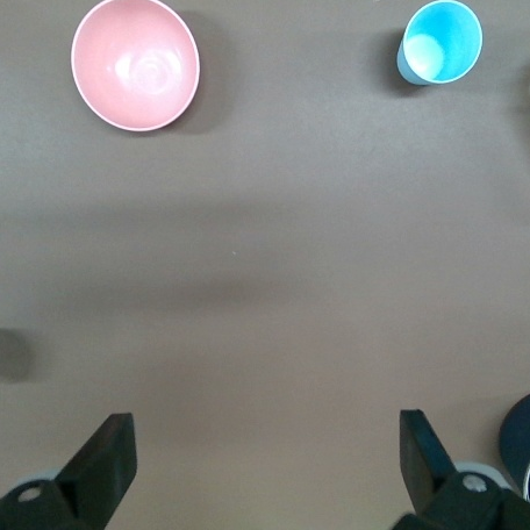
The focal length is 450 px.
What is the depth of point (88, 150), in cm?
53.5
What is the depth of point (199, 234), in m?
0.557
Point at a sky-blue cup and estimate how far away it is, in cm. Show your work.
Pixel: (442, 41)
Endpoints: (439, 0), (439, 83)
Size in the image = 83 − 0 = 83 px
True size ≈ 8.5 cm
Distance from the camera = focal length × true size ÷ size in the image = 450 × 8.5 ÷ 83 = 46.1 cm
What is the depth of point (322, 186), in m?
0.542
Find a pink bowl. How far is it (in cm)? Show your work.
Pixel: (135, 52)
Endpoints: (71, 62), (199, 62)
Size in the image = 199 − 71 = 128 px
True size ≈ 13.3 cm
Distance from the camera = focal length × true size ÷ size in the image = 450 × 13.3 ÷ 128 = 46.8 cm
